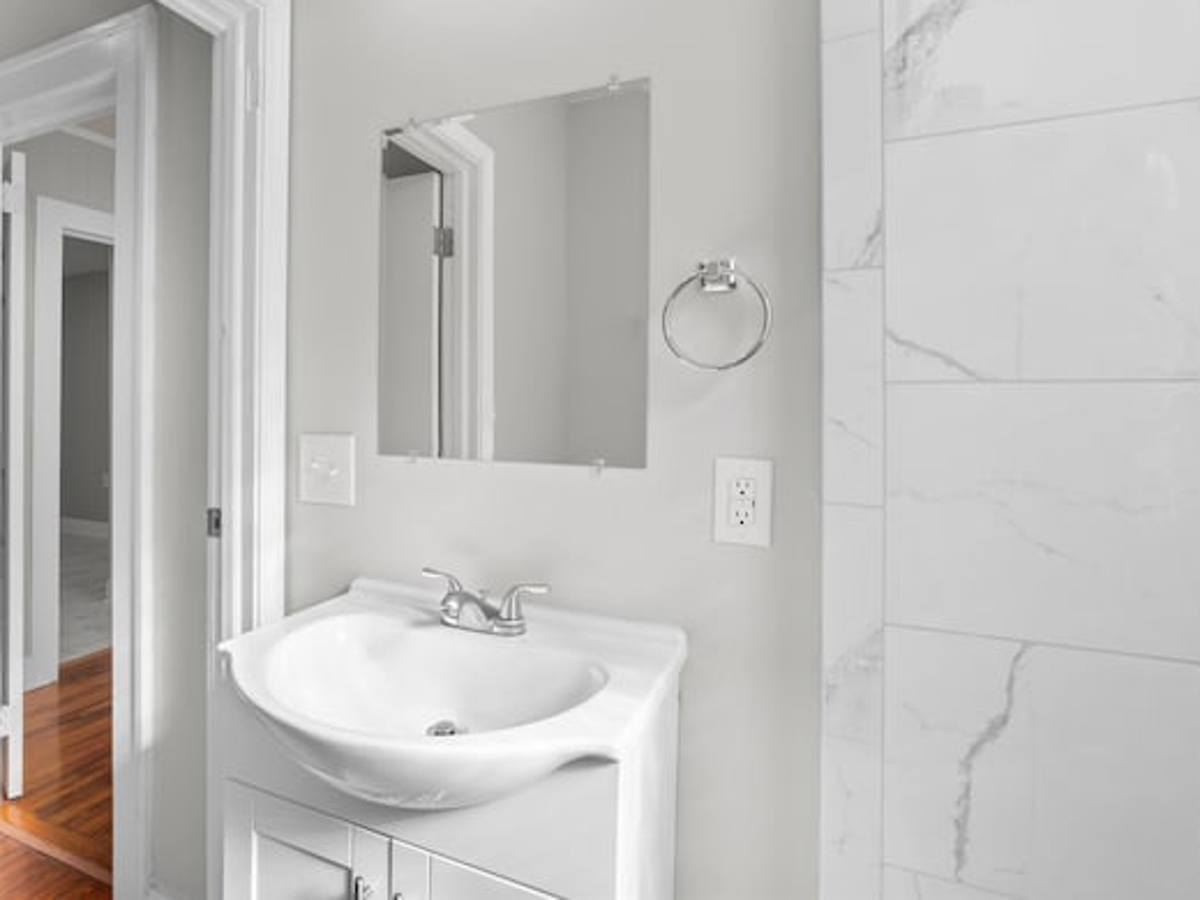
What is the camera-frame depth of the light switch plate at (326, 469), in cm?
139.9
